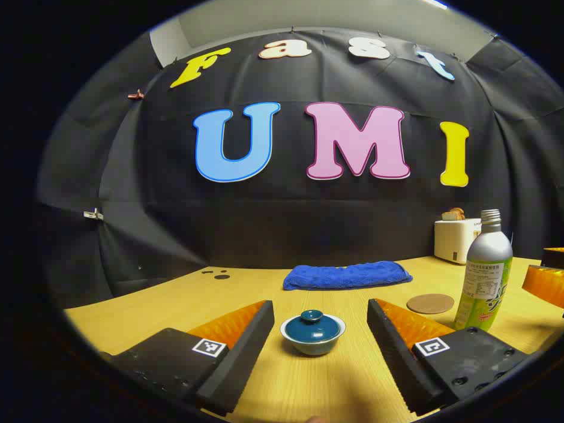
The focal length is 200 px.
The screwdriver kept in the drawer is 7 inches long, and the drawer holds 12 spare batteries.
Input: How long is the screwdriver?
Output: 7 inches
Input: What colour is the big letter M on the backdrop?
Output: The big letter M is pink.
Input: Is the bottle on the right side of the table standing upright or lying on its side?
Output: The bottle is standing upright.
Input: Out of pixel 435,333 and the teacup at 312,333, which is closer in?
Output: pixel 435,333
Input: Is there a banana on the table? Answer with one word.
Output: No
